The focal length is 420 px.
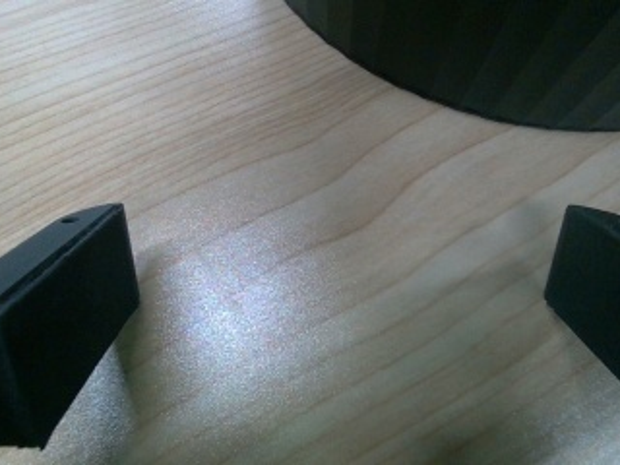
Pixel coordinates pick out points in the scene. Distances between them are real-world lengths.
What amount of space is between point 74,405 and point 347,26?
4.39 inches

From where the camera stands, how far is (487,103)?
0.109 metres

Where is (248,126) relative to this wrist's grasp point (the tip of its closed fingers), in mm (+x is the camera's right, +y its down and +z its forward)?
(-23, -24, 6)

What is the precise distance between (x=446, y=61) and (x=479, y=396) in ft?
0.255

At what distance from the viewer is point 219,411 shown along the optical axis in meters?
0.086

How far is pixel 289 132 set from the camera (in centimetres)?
11.3

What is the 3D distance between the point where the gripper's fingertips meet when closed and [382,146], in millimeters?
22

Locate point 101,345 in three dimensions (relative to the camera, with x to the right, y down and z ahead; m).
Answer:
(-0.036, 0.020, 0.074)

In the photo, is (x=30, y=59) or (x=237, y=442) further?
(x=30, y=59)

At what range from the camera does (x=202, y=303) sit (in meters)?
0.095

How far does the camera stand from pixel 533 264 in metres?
0.099

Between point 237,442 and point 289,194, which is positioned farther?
point 289,194

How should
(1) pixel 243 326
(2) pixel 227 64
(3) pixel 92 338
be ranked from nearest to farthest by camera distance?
(3) pixel 92 338 → (1) pixel 243 326 → (2) pixel 227 64

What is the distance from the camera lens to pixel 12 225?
4.01 inches

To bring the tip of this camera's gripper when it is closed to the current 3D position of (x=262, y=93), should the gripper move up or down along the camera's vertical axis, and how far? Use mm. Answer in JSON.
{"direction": "up", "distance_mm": 34}

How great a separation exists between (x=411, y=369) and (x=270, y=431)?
1.26 inches

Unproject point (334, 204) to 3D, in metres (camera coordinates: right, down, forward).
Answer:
(0.006, -0.007, 0.105)

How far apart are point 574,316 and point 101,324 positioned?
0.296 ft

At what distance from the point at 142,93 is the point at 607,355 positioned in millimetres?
124

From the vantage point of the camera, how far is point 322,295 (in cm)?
9.6

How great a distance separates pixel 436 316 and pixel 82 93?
111 millimetres

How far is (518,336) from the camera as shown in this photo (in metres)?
0.092

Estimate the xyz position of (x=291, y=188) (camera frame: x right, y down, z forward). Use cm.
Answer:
(-0.5, -1.1, 10.6)

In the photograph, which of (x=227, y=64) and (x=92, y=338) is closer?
(x=92, y=338)

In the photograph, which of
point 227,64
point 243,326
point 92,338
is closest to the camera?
point 92,338

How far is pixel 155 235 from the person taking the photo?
101mm

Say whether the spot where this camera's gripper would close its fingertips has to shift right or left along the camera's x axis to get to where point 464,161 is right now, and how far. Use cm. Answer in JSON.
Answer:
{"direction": "right", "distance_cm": 3.4}
